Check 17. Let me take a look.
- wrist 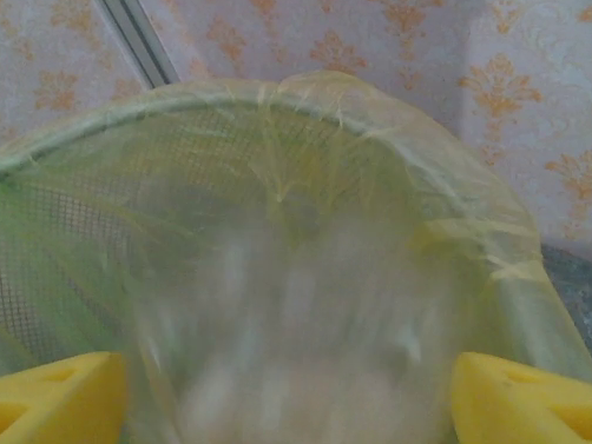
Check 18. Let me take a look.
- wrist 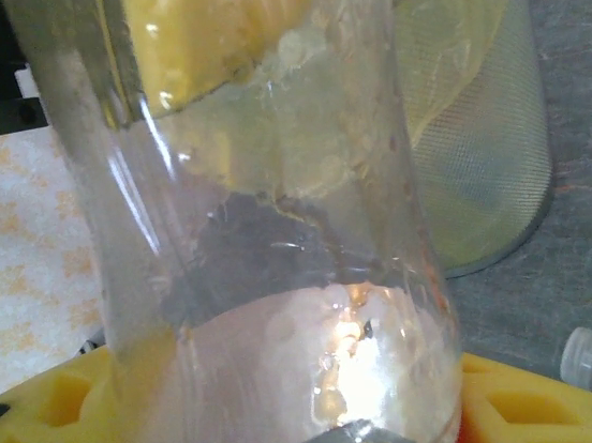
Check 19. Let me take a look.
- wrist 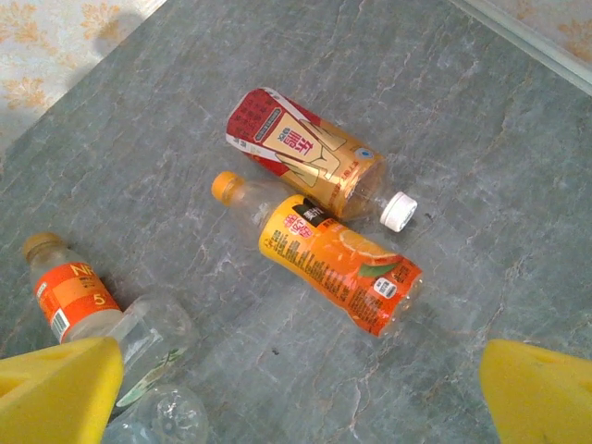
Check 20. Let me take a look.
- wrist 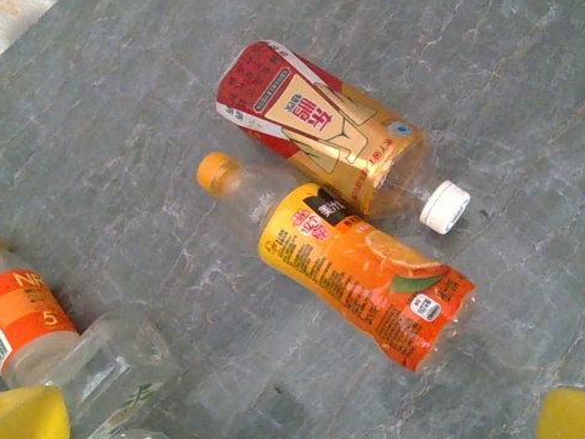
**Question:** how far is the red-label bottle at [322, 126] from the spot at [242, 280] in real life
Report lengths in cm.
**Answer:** My estimate is 13.4 centimetres.

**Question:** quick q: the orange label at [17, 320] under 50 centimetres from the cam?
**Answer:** Yes

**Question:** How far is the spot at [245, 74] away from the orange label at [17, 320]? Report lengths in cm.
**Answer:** roughly 24.4 centimetres

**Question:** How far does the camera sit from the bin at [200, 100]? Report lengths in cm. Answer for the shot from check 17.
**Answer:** Approximately 20.3 centimetres.

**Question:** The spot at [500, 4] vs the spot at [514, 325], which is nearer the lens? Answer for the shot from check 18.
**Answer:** It's the spot at [500, 4].

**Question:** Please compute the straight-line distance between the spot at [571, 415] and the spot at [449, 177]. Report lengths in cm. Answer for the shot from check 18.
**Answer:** Estimated: 22.7 centimetres.

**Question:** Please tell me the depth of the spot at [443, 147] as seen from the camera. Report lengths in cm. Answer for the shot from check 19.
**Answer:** Roughly 33.3 centimetres from the viewpoint.

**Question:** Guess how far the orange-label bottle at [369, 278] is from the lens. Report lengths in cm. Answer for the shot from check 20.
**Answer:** Roughly 26.6 centimetres from the viewpoint.

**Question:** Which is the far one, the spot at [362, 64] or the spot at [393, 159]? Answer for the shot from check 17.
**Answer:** The more distant is the spot at [362, 64].

